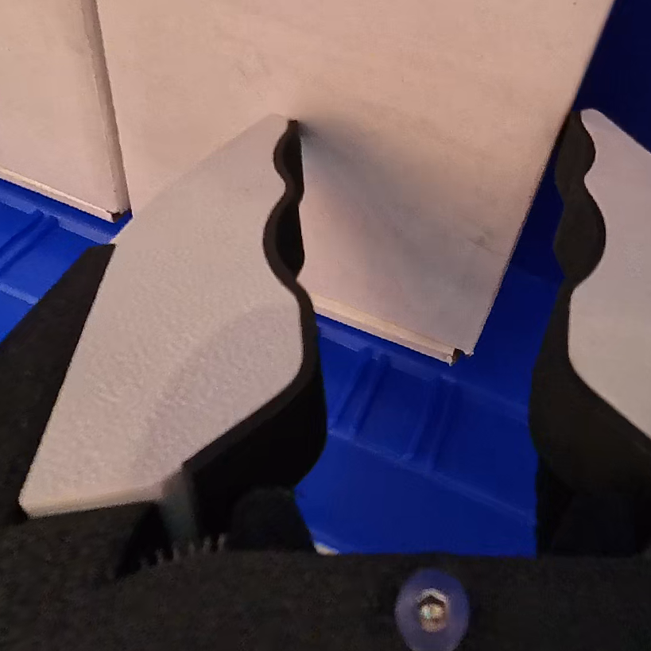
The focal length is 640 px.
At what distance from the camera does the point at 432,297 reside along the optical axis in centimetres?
16.2

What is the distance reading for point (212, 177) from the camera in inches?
4.20

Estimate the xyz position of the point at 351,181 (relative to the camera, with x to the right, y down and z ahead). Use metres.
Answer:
(0.006, -0.033, 0.143)

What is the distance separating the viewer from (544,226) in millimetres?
195

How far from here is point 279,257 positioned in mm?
94

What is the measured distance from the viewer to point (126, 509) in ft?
0.23

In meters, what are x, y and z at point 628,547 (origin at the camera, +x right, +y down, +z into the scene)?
(0.028, 0.019, 0.061)

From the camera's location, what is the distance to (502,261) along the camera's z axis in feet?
0.47

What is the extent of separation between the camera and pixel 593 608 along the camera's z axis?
54 mm

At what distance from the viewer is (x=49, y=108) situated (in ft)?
0.57

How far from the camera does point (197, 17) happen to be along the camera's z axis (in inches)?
4.99
